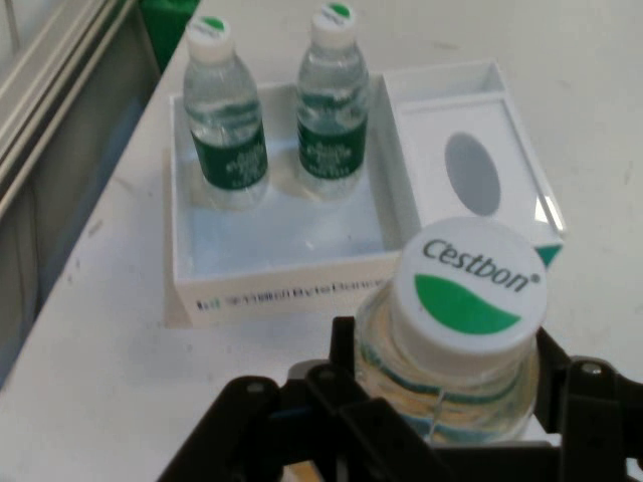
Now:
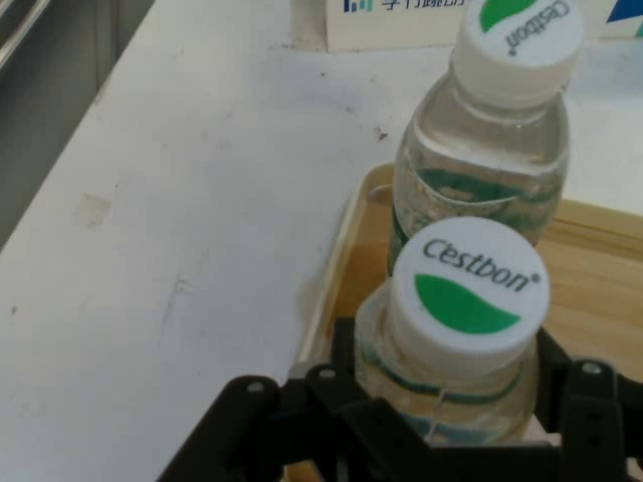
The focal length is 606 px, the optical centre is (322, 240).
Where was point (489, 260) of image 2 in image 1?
moved
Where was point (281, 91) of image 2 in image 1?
[156, 369]
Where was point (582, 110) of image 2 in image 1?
hidden
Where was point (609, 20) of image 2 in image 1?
hidden
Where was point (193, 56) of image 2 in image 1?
[83, 341]
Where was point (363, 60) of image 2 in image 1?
[221, 334]
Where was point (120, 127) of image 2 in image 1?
[22, 415]
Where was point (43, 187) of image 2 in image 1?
out of view
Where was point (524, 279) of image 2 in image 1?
moved
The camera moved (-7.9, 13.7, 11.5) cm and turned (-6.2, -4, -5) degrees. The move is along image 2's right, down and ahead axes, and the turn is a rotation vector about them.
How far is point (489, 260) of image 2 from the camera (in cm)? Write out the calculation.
Same point in image 1: it moved, so can't triangulate
Depth ≈ 13.9 cm
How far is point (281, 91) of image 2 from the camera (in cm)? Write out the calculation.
Same point in image 1: (156, 369)
Lens distortion: small
With the camera's turn undone = (156, 369) rotated by (6.2, 4, 5) degrees = (195, 288)
Disparity in y = 288 - 91 = 197 px
Pixels from centre = 288 - 240 = 48 px
Depth = (focal length * move down - pixels from centre * move ahead) / disparity = (606 * 13.7 - 48 * 11.5) / 197 = (8302.2 - 552) / 197 = 7750.2 / 197 = 39.3 cm
